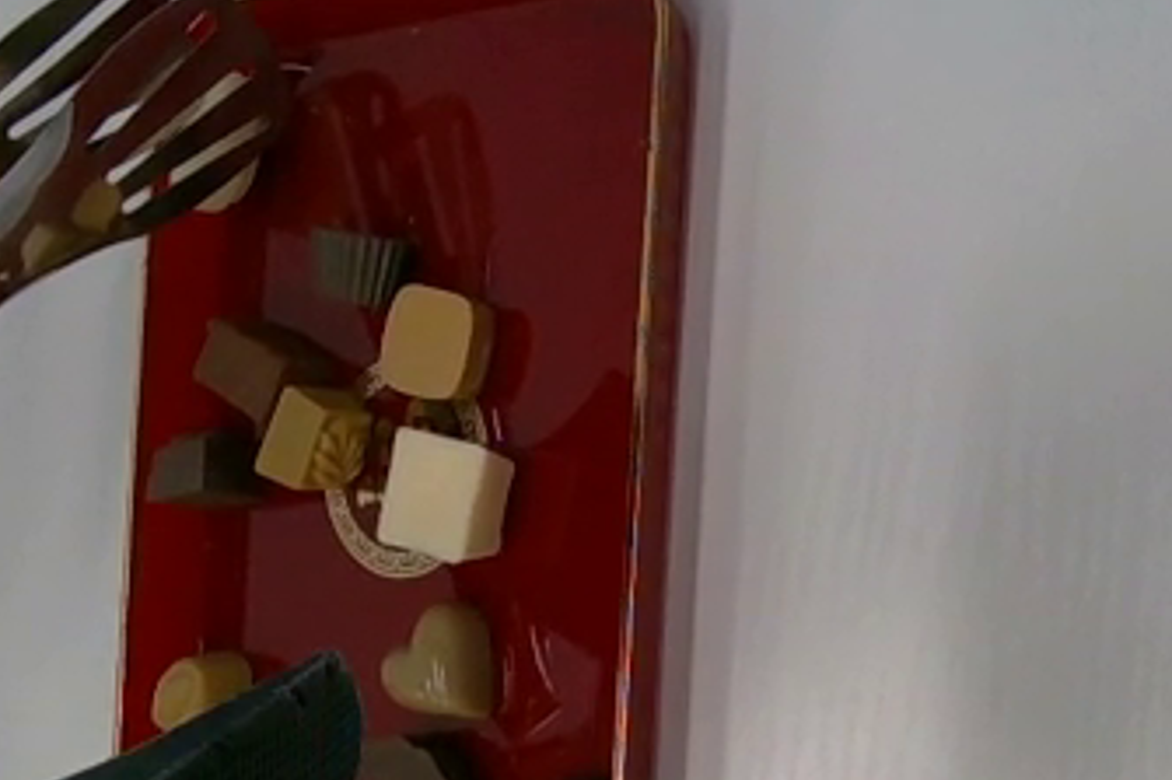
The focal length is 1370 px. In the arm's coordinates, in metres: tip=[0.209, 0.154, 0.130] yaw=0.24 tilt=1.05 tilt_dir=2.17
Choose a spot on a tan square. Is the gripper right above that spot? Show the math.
Tan square: pixel (432, 330)
Where the gripper would land: (1110, 675)
Offset right in the picture ~ -0.154 m
Offset up in the picture ~ 0.077 m
Picture right, in the arm's axes = (cos(yaw), sin(yaw)) = (cos(0.24), sin(0.24)) = (0.971, 0.238)
Picture up, in the arm's axes = (-sin(yaw), cos(yaw)) = (-0.238, 0.971)
Move = offset right * picture right + offset up * picture up = -0.154 * (0.971, 0.238) + 0.077 * (-0.238, 0.971) = (-0.168, 0.038) m
Target = tip + move = (0.209, 0.154) + (-0.168, 0.038) = (0.041, 0.192) m
Distance to move = sqrt((-0.168)**2 + 0.038**2) = 0.172 m
Lined up (within 0.02 m)? 0.172 >= 0.02, so no
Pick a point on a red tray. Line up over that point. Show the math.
Red tray: pixel (495, 85)
Where the gripper would land: (1110, 675)
Offset right in the picture ~ -0.145 m
Offset up in the picture ~ 0.138 m
Picture right, in the arm's axes = (cos(yaw), sin(yaw)) = (cos(0.24), sin(0.24)) = (0.971, 0.238)
Picture up, in the arm's axes = (-sin(yaw), cos(yaw)) = (-0.238, 0.971)
Move = offset right * picture right + offset up * picture up = -0.145 * (0.971, 0.238) + 0.138 * (-0.238, 0.971) = (-0.174, 0.099) m
Target = tip + move = (0.209, 0.154) + (-0.174, 0.099) = (0.035, 0.253) m
Distance to move = sqrt((-0.174)**2 + 0.099**2) = 0.200 m
Lined up before moving (within 0.02 m)? 0.200 >= 0.02, so no
